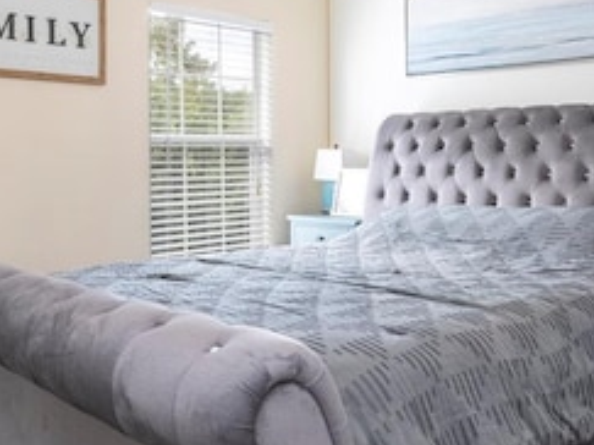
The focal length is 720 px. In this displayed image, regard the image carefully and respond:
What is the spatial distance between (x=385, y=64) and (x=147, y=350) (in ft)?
11.4

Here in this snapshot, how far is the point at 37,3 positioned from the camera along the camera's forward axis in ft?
10.8

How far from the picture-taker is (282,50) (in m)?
4.46

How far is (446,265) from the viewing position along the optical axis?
9.11ft

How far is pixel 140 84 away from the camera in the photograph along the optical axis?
376 centimetres

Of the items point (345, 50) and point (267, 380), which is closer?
point (267, 380)

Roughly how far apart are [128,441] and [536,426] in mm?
960

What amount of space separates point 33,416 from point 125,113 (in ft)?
6.99

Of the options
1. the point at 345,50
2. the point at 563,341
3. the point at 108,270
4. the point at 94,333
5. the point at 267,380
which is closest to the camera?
the point at 267,380

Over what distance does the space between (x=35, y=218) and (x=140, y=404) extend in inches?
93.2

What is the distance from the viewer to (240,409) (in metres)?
1.12

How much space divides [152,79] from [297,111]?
1.07 metres

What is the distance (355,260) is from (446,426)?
1366 mm

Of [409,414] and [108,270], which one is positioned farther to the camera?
[108,270]

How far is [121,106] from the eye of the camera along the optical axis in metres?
3.69

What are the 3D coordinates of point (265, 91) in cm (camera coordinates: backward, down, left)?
(-445, -83, 21)

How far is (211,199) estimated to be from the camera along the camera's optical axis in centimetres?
427

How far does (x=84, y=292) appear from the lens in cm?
165

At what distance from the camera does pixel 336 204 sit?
4.35m

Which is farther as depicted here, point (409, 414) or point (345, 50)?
point (345, 50)

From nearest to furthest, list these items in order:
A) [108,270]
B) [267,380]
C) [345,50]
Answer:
[267,380] → [108,270] → [345,50]

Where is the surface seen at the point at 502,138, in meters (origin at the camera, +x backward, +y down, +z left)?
(-3.63, -0.43, -1.01)

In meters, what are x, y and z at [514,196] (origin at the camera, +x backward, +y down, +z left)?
(-3.53, -0.13, -1.03)
